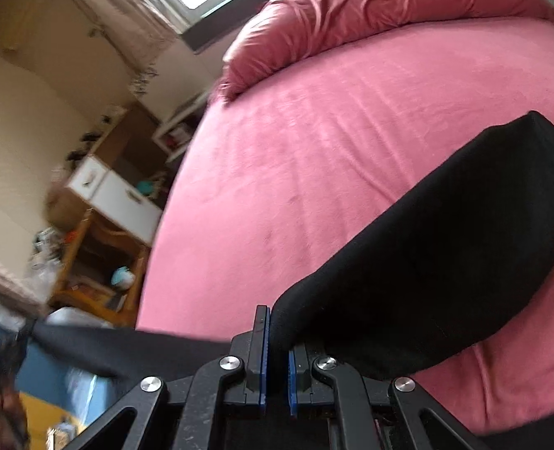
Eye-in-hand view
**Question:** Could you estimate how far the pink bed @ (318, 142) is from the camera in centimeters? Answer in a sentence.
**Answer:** Its depth is about 43.2 cm.

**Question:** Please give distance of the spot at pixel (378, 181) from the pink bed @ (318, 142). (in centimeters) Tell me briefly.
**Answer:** 15.7 cm

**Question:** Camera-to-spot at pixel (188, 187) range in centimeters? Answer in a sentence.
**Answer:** The spot at pixel (188, 187) sits about 62.4 cm away.

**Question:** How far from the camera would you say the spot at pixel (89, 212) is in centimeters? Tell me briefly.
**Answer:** 109.8 cm, roughly.

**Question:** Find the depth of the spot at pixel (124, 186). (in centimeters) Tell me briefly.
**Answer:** 139.8 cm, roughly.

